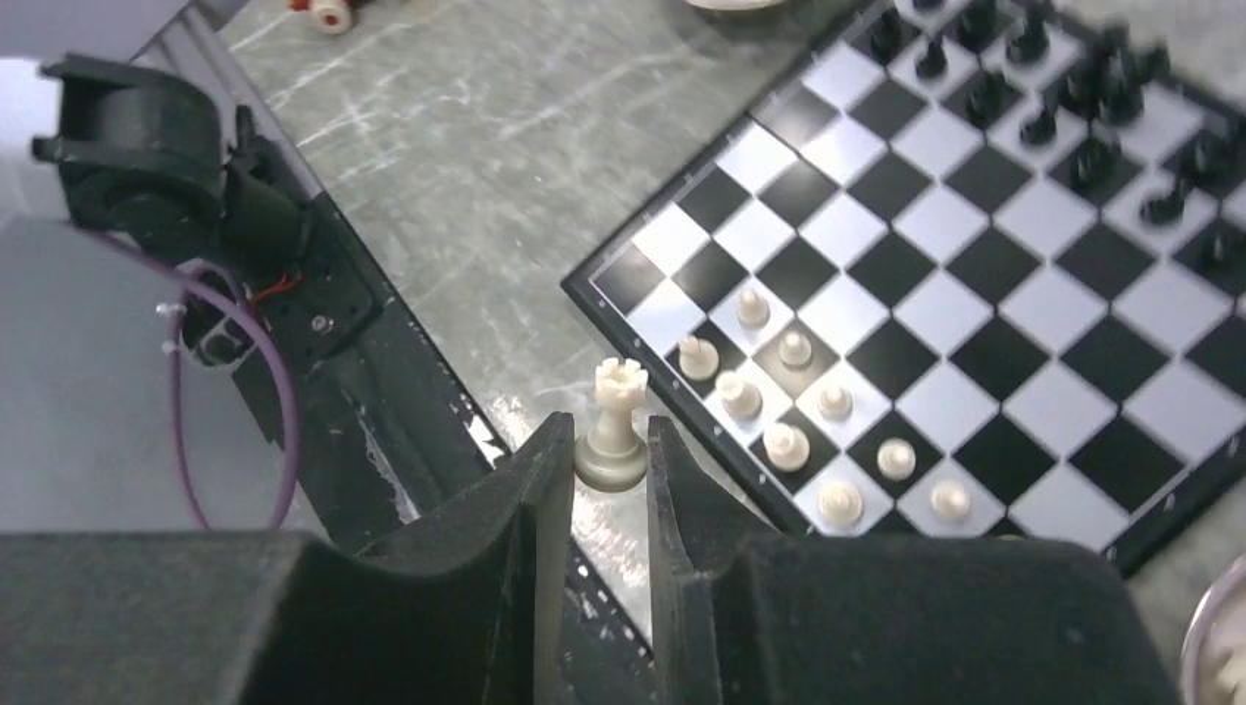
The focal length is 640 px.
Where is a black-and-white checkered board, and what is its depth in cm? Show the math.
Location: (1023, 322)
Edges: (784, 80), (1191, 517)
Size in pixels = sqrt((1191 - 784)^2 + (517 - 80)^2) = 597 px
Real size ≈ 27.7 cm
Distance from the camera = focal length * real size / size in pixels = 640 * 27.7 / 597 = 29.7 cm
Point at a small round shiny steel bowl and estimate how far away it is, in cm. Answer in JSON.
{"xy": [1196, 669], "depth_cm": 22.2}
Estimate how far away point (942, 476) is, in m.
0.280
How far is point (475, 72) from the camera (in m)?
0.447
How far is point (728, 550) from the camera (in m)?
0.073
